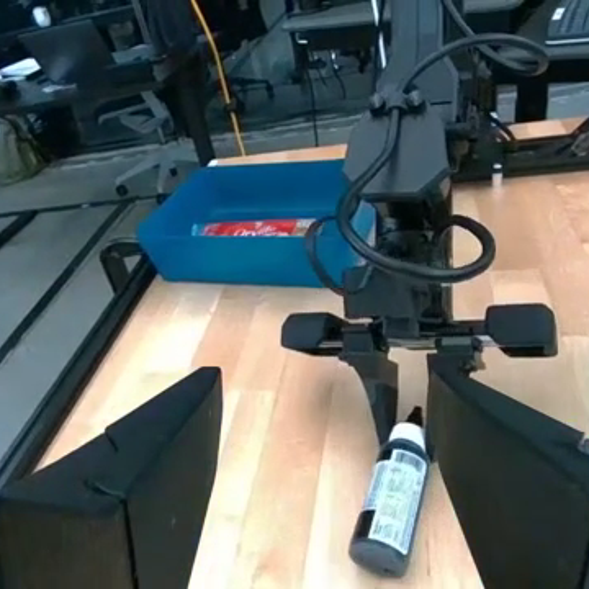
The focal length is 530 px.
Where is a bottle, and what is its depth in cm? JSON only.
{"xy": [385, 530], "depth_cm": 31.1}
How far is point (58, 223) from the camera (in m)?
2.98
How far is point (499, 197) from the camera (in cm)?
64.4
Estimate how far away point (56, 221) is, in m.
3.00
